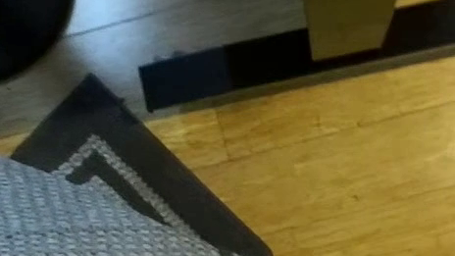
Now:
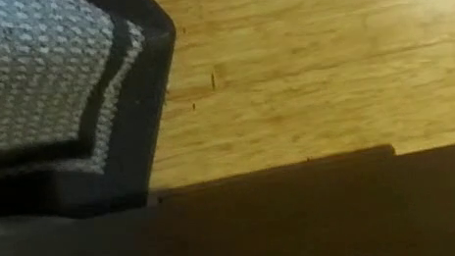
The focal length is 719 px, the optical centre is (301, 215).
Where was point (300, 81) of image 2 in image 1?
out of view
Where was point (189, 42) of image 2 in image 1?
out of view
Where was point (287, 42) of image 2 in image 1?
out of view
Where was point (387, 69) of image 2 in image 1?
out of view
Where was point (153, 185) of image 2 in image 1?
out of view
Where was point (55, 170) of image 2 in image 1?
out of view
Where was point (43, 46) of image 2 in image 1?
out of view
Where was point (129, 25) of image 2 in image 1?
out of view
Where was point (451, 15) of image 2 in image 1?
out of view
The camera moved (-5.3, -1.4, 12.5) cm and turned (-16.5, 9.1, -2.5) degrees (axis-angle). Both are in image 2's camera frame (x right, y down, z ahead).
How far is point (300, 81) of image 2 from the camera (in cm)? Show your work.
Match in image 1: out of view, so can't triangulate
Depth ≈ 109.5 cm
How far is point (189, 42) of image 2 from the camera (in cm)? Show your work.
Match in image 1: out of view, so can't triangulate
Depth ≈ 106.3 cm
